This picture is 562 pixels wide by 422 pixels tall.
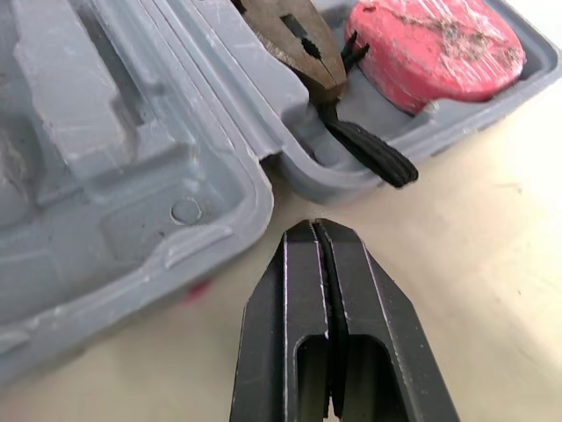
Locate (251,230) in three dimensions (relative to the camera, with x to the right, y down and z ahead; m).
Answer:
(-0.007, 0.004, 0.078)

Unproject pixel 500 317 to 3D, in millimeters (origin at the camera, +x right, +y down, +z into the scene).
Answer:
(64, 30, 97)

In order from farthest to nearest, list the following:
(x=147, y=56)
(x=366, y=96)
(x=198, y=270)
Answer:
(x=366, y=96)
(x=147, y=56)
(x=198, y=270)

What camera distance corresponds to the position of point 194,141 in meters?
0.09

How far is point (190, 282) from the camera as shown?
0.241ft

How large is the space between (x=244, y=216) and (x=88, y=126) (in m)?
0.05

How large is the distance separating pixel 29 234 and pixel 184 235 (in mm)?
41

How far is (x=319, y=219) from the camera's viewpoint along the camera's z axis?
0.10m

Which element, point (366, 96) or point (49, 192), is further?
point (366, 96)

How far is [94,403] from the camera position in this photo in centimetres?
7.5

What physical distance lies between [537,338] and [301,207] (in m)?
0.08

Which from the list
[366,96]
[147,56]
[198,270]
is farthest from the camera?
[366,96]

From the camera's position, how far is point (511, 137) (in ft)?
0.41

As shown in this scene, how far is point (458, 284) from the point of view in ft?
0.33

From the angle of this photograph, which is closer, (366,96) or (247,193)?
(247,193)

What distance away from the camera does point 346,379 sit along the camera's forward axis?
0.06m

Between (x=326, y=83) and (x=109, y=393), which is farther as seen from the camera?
(x=326, y=83)

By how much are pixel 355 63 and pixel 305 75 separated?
0.096 feet

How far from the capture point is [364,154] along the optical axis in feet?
0.30

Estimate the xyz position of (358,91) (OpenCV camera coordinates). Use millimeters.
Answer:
(28, -44, 122)

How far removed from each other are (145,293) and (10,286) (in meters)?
0.03

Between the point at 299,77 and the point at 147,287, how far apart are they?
3.07 inches

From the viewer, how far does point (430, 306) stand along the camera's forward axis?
96 mm
